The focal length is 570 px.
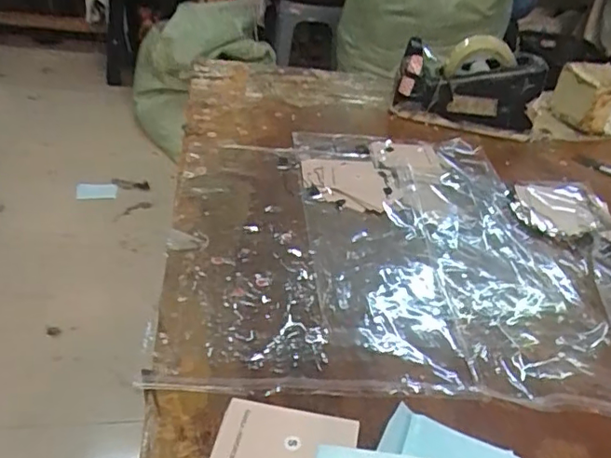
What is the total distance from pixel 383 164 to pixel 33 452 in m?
0.891

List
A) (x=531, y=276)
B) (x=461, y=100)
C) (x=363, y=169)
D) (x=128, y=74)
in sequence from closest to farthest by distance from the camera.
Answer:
(x=531, y=276), (x=363, y=169), (x=461, y=100), (x=128, y=74)

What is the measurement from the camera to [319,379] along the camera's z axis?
398mm

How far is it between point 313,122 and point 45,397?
81.4 cm

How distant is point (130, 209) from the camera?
1.649m

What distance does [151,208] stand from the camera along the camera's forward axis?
5.382 feet

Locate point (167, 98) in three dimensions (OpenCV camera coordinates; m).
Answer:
(-0.434, -0.413, 1.838)

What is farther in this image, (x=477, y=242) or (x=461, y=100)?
(x=461, y=100)

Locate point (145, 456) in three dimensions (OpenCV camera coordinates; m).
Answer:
(-0.093, 0.134, 0.343)

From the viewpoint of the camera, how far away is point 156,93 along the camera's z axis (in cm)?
186.2

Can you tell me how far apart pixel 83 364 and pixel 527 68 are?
3.377ft

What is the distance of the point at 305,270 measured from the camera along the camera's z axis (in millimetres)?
490

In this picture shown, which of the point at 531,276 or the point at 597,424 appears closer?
the point at 597,424

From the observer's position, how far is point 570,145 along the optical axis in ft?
2.585

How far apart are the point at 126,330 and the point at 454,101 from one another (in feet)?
2.930

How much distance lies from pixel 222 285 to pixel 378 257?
14.3cm

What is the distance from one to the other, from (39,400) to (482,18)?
5.422ft

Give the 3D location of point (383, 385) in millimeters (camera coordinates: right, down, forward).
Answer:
(56, 112, 405)

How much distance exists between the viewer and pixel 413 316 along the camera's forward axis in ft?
1.503

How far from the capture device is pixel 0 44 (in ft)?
5.837

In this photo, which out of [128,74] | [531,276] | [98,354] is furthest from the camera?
[128,74]

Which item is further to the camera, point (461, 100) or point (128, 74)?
point (128, 74)

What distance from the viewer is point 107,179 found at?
67.87 inches
